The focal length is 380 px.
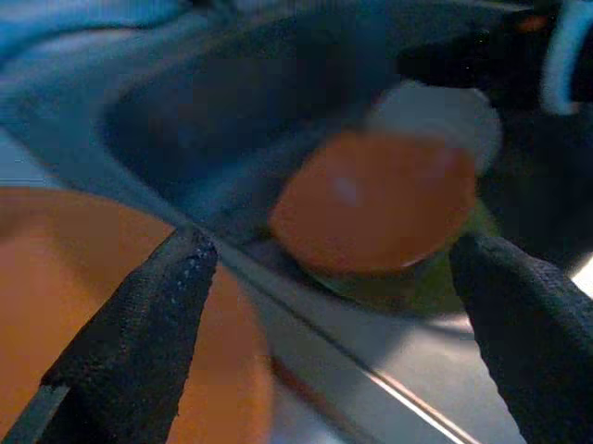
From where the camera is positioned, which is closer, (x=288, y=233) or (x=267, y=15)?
(x=288, y=233)

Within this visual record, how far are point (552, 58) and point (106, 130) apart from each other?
29.9 centimetres

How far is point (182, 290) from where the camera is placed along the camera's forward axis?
3.06 inches

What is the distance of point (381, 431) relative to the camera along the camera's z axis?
13.9 cm

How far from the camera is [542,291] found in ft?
0.230

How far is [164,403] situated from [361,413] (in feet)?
0.317

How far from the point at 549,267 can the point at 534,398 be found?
1.00 inches

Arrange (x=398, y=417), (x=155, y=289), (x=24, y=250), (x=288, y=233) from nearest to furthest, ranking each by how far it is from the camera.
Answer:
(x=155, y=289)
(x=398, y=417)
(x=24, y=250)
(x=288, y=233)

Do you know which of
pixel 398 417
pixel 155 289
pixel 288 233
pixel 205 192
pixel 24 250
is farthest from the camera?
pixel 205 192

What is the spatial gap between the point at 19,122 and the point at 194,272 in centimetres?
27.6

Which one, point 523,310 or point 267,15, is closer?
point 523,310

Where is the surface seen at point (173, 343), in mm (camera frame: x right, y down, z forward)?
(-25, 24, 74)

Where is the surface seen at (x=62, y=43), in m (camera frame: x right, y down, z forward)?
(-0.221, -0.169, 0.349)

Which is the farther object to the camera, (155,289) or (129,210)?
(129,210)

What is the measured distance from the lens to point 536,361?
7.0 centimetres

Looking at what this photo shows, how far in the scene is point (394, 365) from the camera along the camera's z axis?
155 millimetres

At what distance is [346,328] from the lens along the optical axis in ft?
0.548

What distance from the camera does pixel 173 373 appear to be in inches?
2.90

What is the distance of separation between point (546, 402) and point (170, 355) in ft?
0.227

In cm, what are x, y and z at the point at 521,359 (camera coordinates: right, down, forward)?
(4.4, 2.7, 7.4)

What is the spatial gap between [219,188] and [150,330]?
0.371 metres

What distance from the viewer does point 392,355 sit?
158 mm

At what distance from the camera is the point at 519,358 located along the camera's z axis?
2.92 inches
